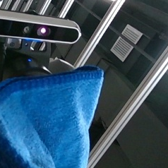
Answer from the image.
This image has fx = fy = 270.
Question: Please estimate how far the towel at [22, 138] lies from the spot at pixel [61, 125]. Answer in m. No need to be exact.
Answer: 0.03m

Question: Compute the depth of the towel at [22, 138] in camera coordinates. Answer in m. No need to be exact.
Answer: 0.12m

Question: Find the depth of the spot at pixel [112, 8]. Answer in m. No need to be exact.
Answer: 1.52m

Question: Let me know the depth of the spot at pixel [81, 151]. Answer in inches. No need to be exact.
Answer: 6in

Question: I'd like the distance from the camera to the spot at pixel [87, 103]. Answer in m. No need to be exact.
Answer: 0.16m

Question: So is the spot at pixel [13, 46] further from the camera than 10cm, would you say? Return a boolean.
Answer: True

